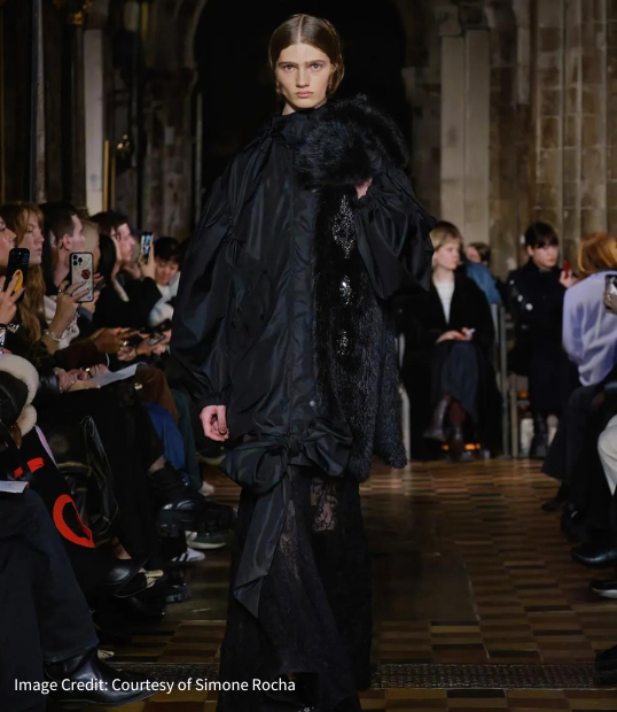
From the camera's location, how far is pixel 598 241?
833 cm

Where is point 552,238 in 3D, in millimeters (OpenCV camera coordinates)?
(1739, -839, 11594)

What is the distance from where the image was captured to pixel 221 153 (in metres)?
27.1

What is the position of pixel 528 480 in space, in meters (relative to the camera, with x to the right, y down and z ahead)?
(1.38, 0.78, 10.18)

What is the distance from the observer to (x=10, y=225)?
651 cm

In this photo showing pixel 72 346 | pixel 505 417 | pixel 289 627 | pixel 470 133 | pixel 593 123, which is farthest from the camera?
pixel 470 133

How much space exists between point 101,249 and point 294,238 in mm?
4387

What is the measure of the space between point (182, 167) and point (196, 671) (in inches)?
789

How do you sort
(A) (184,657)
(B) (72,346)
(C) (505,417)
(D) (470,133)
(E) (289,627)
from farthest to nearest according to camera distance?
(D) (470,133), (C) (505,417), (B) (72,346), (A) (184,657), (E) (289,627)

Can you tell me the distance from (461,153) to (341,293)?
17.4 meters

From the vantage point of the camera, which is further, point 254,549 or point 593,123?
point 593,123

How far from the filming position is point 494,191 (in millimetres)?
21031

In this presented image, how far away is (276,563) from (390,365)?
2.19ft

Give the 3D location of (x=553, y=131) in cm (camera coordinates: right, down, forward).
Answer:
(236, -216, 1566)

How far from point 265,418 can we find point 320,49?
973mm

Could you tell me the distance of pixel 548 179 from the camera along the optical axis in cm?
1568

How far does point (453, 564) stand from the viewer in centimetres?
700

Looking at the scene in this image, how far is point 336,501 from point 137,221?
18972mm

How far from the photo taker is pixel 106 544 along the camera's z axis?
568 cm

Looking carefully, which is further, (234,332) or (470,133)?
(470,133)

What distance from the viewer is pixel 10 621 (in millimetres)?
4152

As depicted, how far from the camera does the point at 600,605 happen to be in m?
6.13

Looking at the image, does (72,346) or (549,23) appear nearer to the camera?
(72,346)
